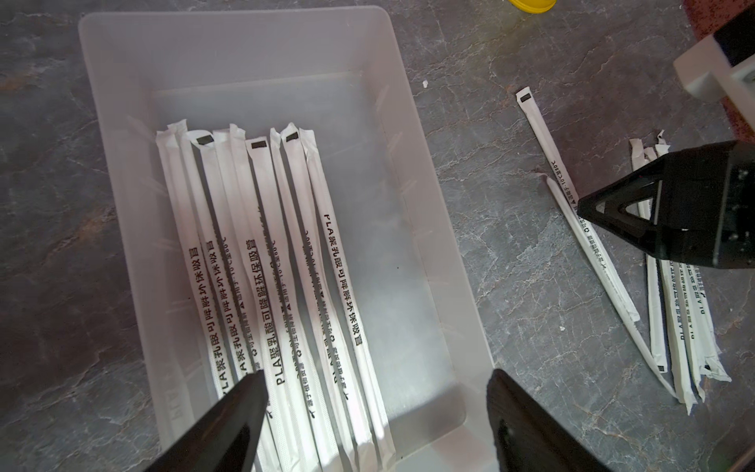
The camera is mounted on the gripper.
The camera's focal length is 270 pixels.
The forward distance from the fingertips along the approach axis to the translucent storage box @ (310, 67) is 18.1 cm.
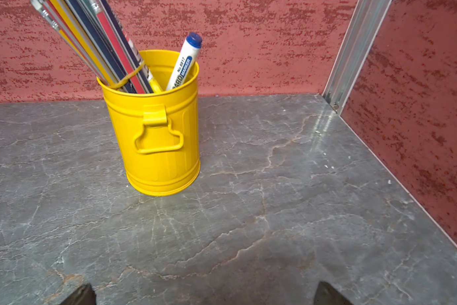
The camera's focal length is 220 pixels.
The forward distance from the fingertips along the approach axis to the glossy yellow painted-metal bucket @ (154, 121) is 11.7 cm.
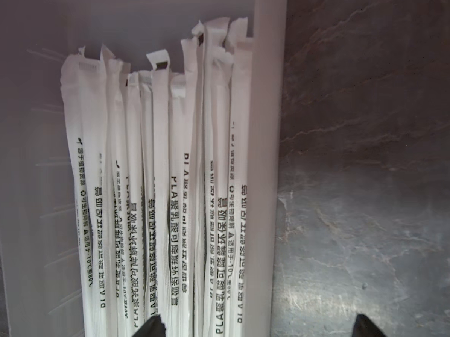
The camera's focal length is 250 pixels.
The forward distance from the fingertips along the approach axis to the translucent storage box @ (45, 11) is 14.9 cm.
